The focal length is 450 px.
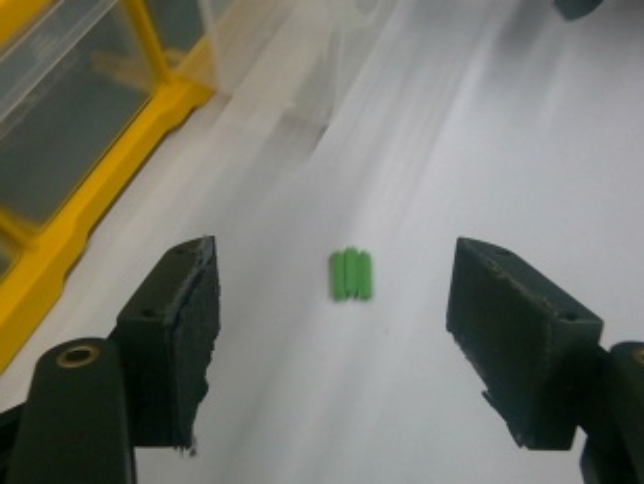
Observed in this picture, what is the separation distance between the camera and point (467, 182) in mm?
260

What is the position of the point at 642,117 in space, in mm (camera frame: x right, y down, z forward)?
(191, -74, 279)

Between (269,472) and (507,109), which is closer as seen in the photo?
(269,472)

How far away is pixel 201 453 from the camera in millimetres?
199

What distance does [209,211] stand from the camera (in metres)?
0.255

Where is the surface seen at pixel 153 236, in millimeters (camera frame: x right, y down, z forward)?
(-94, -3, 248)

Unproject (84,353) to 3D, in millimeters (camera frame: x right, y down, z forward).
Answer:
(-36, 17, 67)

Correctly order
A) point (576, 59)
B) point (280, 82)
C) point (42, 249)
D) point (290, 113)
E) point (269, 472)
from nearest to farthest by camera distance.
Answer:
1. point (269, 472)
2. point (42, 249)
3. point (280, 82)
4. point (290, 113)
5. point (576, 59)

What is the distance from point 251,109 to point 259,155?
3.7 cm

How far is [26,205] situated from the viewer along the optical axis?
20.8cm

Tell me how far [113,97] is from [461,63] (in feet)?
0.715

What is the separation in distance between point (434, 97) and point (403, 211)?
0.287 feet

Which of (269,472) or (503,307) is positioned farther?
(269,472)

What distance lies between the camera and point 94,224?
0.828 feet

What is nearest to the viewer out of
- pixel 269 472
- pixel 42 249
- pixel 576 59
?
pixel 269 472

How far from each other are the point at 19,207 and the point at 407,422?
0.673ft

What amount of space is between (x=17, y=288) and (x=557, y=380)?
0.229 meters

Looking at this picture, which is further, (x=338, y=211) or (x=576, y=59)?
(x=576, y=59)

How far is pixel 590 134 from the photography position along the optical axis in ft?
0.898

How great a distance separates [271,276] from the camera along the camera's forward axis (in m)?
0.236

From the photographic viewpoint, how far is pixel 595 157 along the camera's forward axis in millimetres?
267

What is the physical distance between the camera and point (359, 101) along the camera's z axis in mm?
290

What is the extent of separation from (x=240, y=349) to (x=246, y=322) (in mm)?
14
